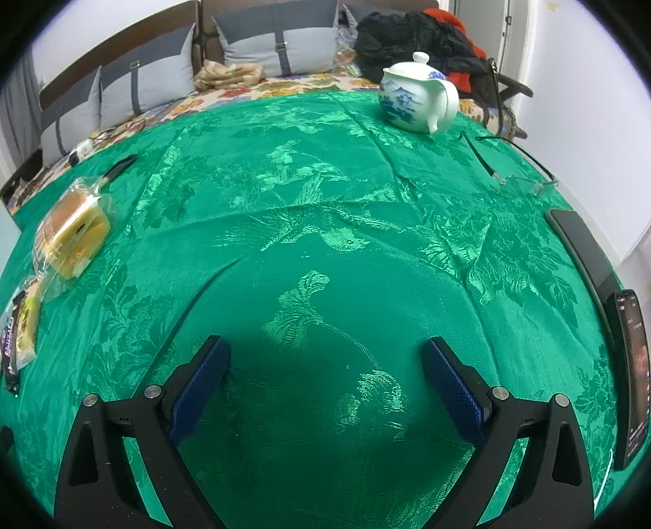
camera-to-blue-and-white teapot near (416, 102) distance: 0.222 meters
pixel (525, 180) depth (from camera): 0.208 meters
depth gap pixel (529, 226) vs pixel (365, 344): 0.049 meters
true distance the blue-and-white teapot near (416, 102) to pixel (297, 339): 0.271 meters
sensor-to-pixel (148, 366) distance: 0.102 meters
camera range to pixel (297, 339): 0.115 meters
